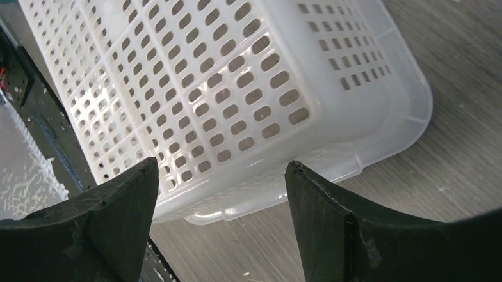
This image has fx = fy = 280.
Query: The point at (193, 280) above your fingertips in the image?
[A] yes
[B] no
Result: [B] no
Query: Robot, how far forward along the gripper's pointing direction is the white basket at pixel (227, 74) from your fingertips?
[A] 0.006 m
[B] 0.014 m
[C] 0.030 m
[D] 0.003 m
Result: [C] 0.030 m
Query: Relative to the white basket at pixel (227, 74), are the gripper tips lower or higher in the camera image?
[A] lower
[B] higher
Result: [A] lower
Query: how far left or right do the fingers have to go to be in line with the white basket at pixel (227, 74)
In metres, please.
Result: right 0.003 m
